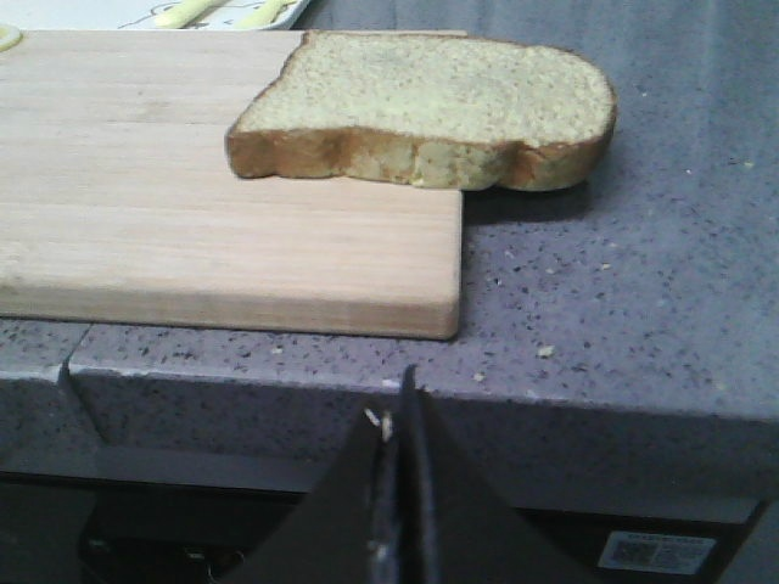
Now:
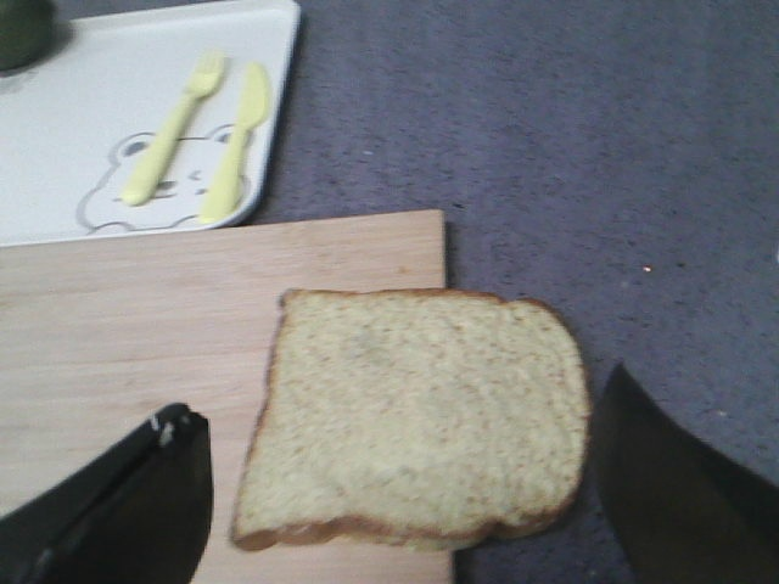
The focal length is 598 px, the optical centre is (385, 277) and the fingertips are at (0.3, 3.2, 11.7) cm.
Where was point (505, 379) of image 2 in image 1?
[527, 79]
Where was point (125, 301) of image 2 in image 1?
[147, 56]
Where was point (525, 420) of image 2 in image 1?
[547, 99]
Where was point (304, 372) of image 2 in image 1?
[322, 66]
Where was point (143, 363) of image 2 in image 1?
[156, 85]
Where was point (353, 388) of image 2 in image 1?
[371, 74]
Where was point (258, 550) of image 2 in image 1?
[255, 179]
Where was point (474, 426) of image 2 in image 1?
[494, 96]
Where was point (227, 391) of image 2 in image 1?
[236, 102]
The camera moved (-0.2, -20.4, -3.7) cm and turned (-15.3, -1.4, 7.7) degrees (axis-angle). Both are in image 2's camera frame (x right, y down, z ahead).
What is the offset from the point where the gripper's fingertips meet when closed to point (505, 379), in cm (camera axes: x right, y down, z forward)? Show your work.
In image 1: (527, 79)
Lens distortion: small
Without the rotation = (527, 79) rotated by (15.3, 1.4, -7.7) degrees = (520, -145)
Disparity in y = -145 - 379 = -524 px
Pixels from centre = -145 - 277 = -422 px
Depth = (focal length × move down - pixels from centre × move ahead) / disparity = (598 × (-20.4) - (-422) × (-3.7)) / (-524) = (-12199.2 - 1561.4) / (-524) = -13760.6 / (-524) = 26.3 cm
Right of the camera = (x - centre x) × depth / focal length = (505 - 385) × 26.3 / 598 = 5.3 cm
Down from the camera = (y - centre y) × depth / focal length = (379 - 277) × 26.3 / 598 = 4.5 cm
From the fingertips = (right, down, depth) - fingertips = (5.3, 4.5, 26.3) - (0.3, 3.2, 11.7) = (5.0, 1.3, 14.6) cm
Between the fingers? no
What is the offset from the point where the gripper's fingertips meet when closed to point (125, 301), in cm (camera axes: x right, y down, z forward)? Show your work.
In image 1: (147, 56)
Lens distortion: small
Without the rotation = (147, 56) rotated by (15.3, 1.4, -7.7) degrees = (89, -106)
Disparity in y = -106 - 301 = -407 px
Pixels from centre = -106 - 277 = -383 px
Depth = (focal length × move down - pixels from centre × move ahead) / disparity = (598 × (-20.4) - (-383) × (-3.7)) / (-407) = (-12199.2 - 1417.1) / (-407) = -13616.3 / (-407) = 33.5 cm
Right of the camera = (x - centre x) × depth / focal length = (125 - 385) × 33.5 / 598 = -14.6 cm
Down from the camera = (y - centre y) × depth / focal length = (301 - 277) × 33.5 / 598 = 1.3 cm
From the fingertips = (right, down, depth) - fingertips = (-14.6, 1.3, 33.5) - (0.3, 3.2, 11.7) = (-14.9, -1.9, 21.8) cm
Between the fingers? no
